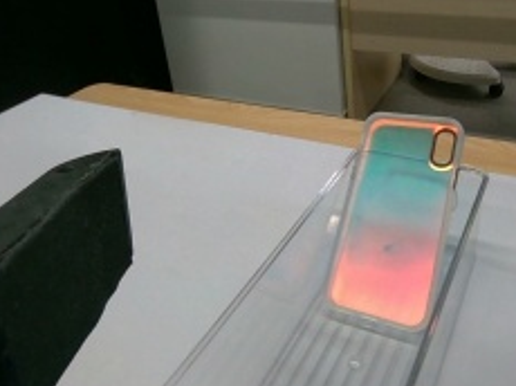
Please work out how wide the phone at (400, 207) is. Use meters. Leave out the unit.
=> 0.069
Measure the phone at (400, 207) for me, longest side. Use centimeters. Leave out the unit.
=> 14.3
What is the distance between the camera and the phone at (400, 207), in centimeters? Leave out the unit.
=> 33.4
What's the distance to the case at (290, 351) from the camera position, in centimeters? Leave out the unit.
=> 30.3
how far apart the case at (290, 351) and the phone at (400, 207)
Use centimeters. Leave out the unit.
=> 11.7
